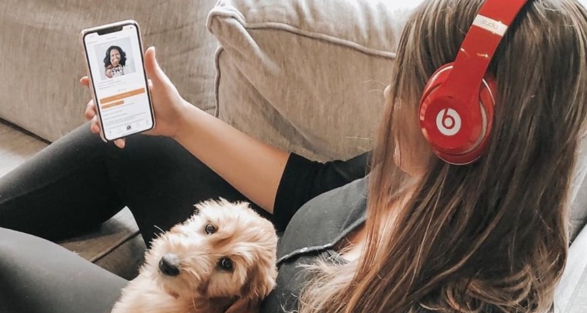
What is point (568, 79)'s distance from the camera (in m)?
0.59

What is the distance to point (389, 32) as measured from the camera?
106 centimetres

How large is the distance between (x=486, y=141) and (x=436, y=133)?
5 cm

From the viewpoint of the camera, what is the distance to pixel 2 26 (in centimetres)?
155

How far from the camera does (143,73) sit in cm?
114

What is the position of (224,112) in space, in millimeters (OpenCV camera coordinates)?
(-143, -92, 1270)

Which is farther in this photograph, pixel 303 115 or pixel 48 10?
pixel 48 10

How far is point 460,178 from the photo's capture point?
0.67 metres

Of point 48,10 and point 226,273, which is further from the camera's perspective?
point 48,10

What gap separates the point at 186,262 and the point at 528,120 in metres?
0.54

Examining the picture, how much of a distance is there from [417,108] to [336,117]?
430 mm

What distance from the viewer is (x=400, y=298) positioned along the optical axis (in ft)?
2.32

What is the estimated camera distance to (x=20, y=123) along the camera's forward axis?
63.6 inches

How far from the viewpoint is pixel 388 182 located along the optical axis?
0.77m

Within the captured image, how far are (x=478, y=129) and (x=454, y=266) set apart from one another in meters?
0.18

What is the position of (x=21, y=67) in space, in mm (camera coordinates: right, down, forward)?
(-689, -227, 1543)

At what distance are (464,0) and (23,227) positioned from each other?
38.5 inches

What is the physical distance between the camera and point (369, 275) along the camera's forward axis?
2.41 ft

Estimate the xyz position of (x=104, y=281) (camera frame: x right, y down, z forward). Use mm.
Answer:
(-331, 219, 1063)

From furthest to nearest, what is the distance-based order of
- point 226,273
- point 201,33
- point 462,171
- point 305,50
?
point 201,33 > point 305,50 > point 226,273 > point 462,171

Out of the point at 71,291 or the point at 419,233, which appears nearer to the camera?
the point at 419,233

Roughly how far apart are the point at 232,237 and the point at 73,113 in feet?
2.45

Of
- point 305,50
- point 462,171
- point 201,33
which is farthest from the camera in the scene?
point 201,33
